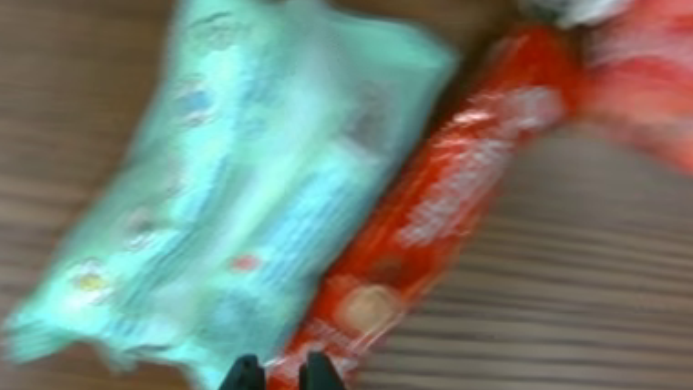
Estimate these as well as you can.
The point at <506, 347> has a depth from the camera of 238 mm.
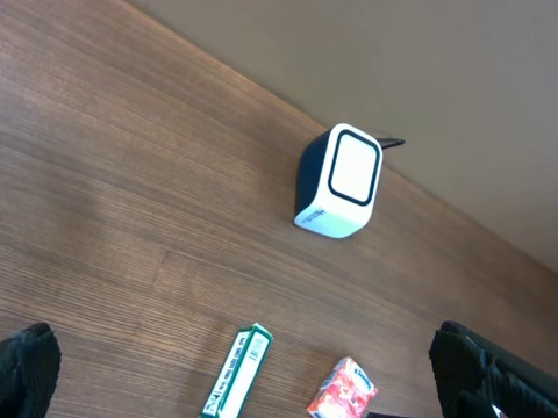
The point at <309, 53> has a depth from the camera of 494 mm.
